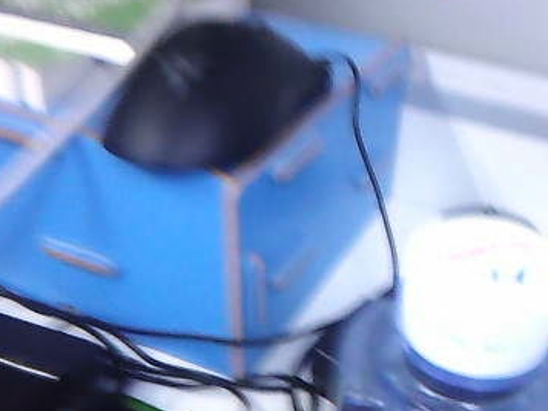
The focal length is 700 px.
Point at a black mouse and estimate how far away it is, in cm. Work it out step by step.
Position in the image: (218, 89)
Edge pixels: (138, 59), (280, 145)
Apparent size = √((280 − 138)² + (145 − 59)²) = 166 px
Actual size ≈ 6.9 cm
Distance = focal length × actual size ÷ apparent size = 700 × 6.9 ÷ 166 = 29.1 cm
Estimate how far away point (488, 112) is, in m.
0.454
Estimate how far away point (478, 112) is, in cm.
45.7
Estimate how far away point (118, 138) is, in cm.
28.8
